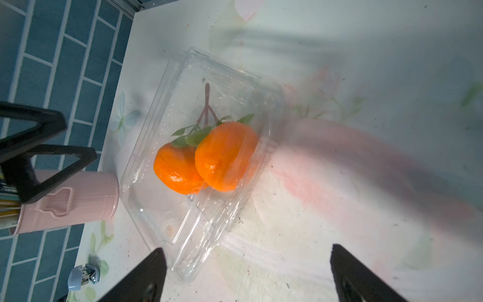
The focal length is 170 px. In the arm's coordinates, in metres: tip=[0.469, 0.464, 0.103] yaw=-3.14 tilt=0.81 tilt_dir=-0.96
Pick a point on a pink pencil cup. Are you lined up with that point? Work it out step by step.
Pink pencil cup: pixel (70, 201)
Where the gripper would land if lowered vertically: (289, 225)
Offset right in the picture ≈ -0.338 m
Offset up in the picture ≈ 0.010 m
Picture right, in the arm's axes = (cos(yaw), sin(yaw)) = (cos(-3.14), sin(-3.14)) = (-1.000, -0.002)
Picture up, in the arm's axes = (-sin(yaw), cos(yaw)) = (0.002, -1.000)
Move = offset right * picture right + offset up * picture up = -0.338 * (-1.000, -0.002) + 0.010 * (0.002, -1.000) = (0.338, -0.009) m
New position = tip + move = (0.469, 0.464) + (0.338, -0.009) = (0.807, 0.455) m
Distance to move = sqrt(0.338^2 + (-0.009)^2) = 0.338 m
Lined up (within 0.02 m)? 0.338 >= 0.02, so no
